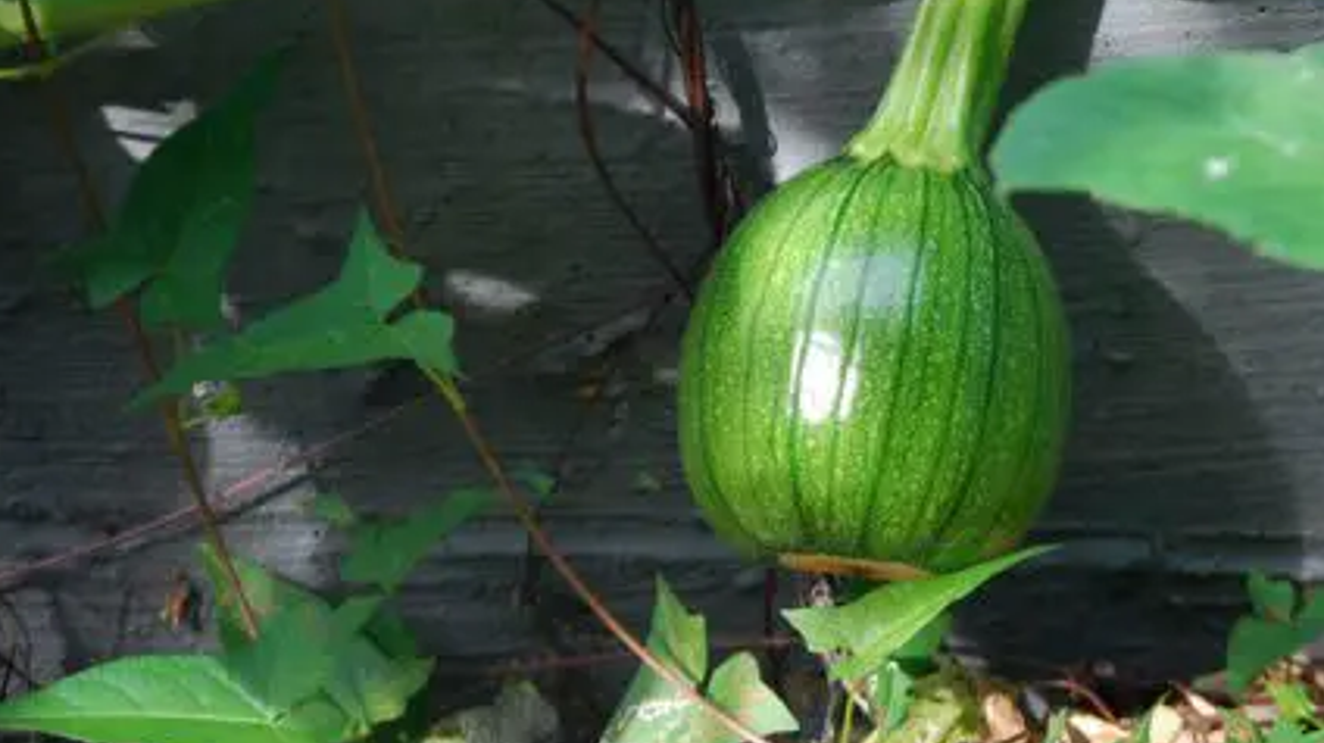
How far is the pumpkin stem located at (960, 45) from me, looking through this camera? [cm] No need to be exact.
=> 87
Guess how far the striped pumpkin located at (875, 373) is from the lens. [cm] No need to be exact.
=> 84
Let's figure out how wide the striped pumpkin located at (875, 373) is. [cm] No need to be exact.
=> 10
